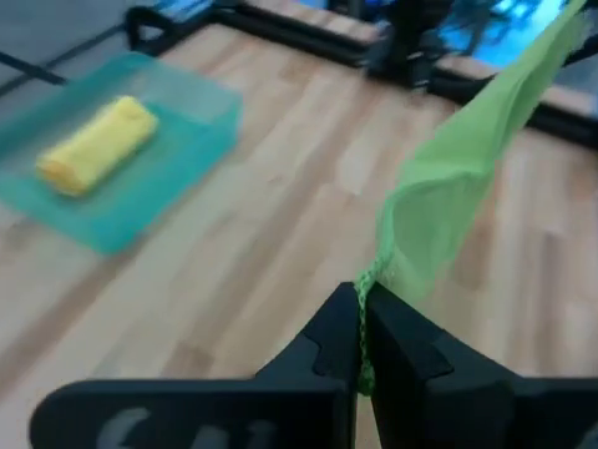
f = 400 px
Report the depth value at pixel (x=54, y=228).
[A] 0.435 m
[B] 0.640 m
[A] 0.435 m
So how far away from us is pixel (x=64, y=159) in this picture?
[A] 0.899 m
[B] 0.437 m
[B] 0.437 m
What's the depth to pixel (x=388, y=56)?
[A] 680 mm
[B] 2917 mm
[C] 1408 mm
[A] 680 mm
